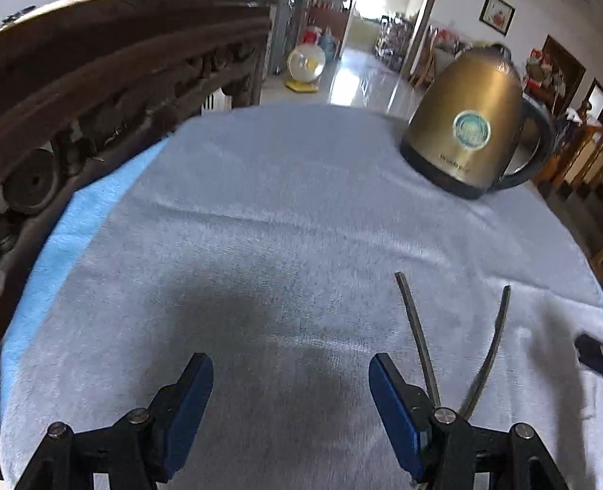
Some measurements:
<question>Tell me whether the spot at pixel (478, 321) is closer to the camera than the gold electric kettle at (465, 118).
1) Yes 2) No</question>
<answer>1</answer>
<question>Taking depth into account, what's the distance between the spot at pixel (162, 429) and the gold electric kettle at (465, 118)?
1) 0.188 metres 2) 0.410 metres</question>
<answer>2</answer>
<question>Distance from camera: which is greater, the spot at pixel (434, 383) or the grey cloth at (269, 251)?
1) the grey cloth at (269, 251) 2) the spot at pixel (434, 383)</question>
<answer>1</answer>
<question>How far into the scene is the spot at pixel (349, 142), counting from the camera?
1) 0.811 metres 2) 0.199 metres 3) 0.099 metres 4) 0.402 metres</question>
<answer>4</answer>
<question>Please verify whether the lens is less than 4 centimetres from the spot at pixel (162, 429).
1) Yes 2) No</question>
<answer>2</answer>
